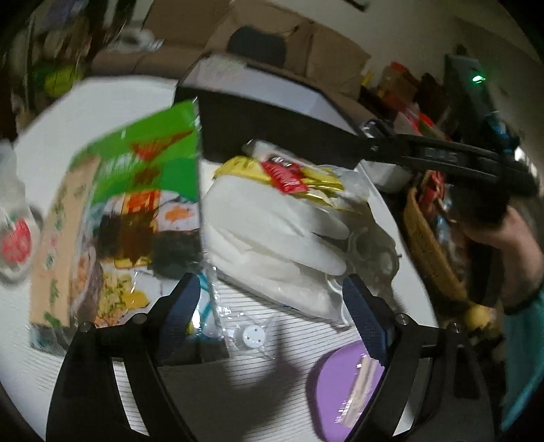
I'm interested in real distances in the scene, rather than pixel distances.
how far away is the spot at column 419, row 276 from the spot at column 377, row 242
21.1 cm.
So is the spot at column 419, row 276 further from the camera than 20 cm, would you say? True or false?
True.
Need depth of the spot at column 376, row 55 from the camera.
133.3 cm.
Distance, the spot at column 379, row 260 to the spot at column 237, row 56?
131.4 cm.
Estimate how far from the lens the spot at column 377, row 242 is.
23.1 cm.
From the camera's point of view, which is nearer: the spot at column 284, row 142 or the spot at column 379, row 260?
The spot at column 379, row 260.
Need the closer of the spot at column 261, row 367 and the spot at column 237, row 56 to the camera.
The spot at column 261, row 367.
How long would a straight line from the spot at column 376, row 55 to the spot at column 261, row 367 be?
229.1 cm.
